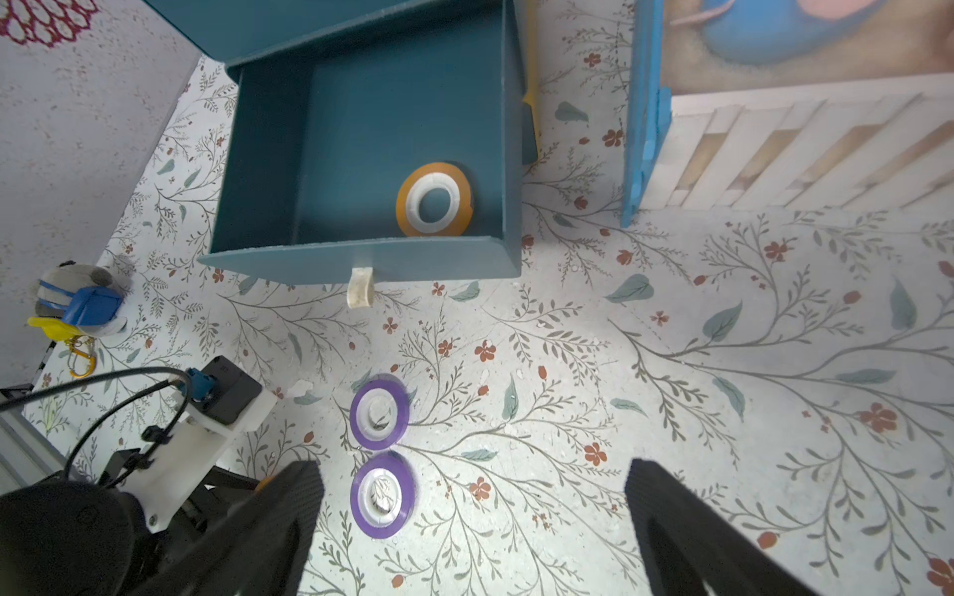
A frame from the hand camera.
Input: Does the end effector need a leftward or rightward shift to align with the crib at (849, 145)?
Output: right
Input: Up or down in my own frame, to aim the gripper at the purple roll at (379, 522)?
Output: down
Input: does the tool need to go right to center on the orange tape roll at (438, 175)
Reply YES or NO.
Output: NO
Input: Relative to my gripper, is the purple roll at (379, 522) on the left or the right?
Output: left
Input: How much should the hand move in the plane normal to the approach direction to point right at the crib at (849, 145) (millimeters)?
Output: right: 199 mm, up: 74 mm
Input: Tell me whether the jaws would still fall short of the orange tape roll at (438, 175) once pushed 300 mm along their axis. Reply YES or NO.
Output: NO
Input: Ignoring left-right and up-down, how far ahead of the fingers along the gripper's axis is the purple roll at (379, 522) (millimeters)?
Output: about 99 mm
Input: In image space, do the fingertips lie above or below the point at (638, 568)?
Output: above
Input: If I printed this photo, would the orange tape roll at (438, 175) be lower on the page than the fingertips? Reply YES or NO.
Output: NO
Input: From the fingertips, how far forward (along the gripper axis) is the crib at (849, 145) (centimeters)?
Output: about 13.0 cm
